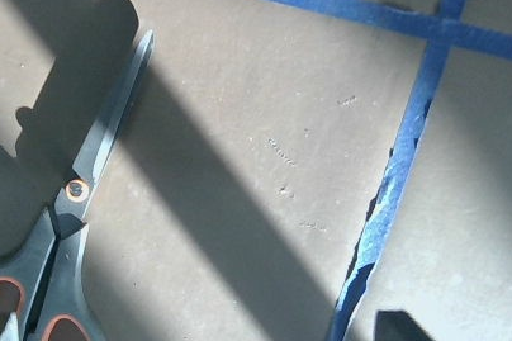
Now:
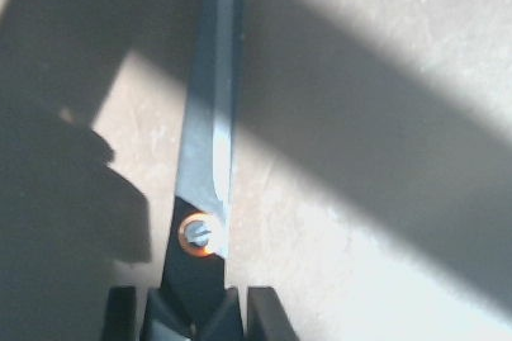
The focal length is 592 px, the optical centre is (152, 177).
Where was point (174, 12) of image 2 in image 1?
[95, 62]
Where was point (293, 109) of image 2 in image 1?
[140, 131]
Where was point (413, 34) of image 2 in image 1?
[209, 114]
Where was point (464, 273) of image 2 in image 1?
[202, 246]
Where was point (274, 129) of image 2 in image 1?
[127, 139]
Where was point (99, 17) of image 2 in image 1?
[56, 51]
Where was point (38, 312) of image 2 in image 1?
out of view
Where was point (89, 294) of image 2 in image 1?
[5, 194]
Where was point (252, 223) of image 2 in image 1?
[102, 184]
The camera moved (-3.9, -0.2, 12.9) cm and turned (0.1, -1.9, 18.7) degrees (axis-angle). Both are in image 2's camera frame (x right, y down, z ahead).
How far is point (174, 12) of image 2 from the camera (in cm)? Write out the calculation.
Match in image 1: (95, 62)
Lens distortion: small
Without the rotation = (95, 62) rotated by (-0.1, 1.9, -18.7) degrees = (81, 85)
Disparity in x = 81 - 174 = -93 px
Pixels from centre = 81 - 152 = -71 px
Depth = (focal length * move right - pixels from centre * move ahead) / disparity = (592 * (-3.9) - (-71) * 12.9) / (-93) = (-2308.8 - (-915.9)) / (-93) = -1392.9 / (-93) = 15.0 cm
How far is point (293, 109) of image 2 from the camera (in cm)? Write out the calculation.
Match in image 1: (140, 131)
Lens distortion: small
Without the rotation = (140, 131) rotated by (-0.1, 1.9, -18.7) degrees = (145, 135)
Disparity in x = 145 - 293 = -148 px
Pixels from centre = 145 - 152 = -7 px
Depth = (focal length * move right - pixels from centre * move ahead) / disparity = (592 * (-3.9) - (-7) * 12.9) / (-148) = (-2308.8 - (-90.3)) / (-148) = -2218.5 / (-148) = 15.0 cm
